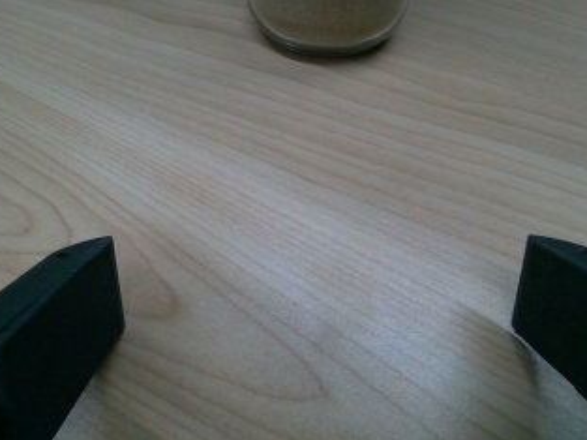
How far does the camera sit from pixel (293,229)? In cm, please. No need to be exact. around 12 cm
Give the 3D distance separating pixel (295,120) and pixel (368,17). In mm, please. around 59 mm
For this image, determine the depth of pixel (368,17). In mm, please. around 169 mm
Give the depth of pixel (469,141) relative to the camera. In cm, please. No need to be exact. around 15 cm
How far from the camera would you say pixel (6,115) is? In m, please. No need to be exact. around 0.14 m
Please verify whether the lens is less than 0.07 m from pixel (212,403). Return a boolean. false
